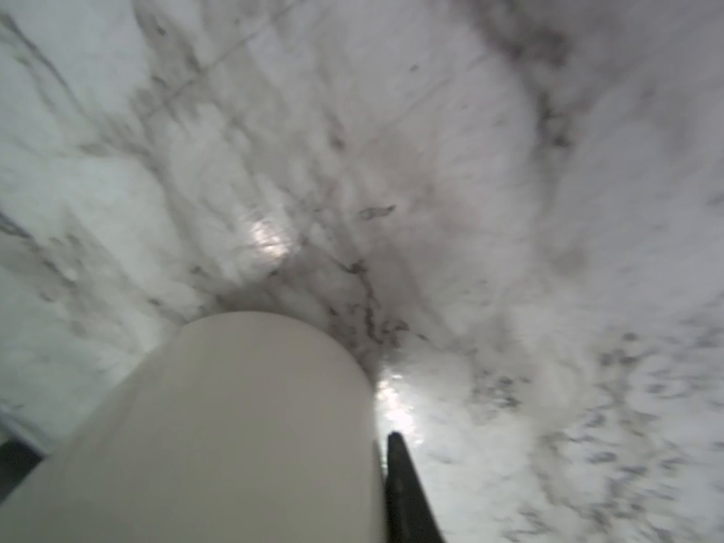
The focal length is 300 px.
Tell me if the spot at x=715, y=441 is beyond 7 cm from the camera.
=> yes
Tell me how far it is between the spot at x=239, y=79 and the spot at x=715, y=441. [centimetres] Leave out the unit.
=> 20.0
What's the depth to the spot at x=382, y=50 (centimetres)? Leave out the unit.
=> 8.0
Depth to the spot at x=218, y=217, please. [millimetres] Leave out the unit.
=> 98
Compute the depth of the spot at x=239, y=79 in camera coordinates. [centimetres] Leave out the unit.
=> 8.5
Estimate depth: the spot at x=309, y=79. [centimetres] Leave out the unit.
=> 8.4
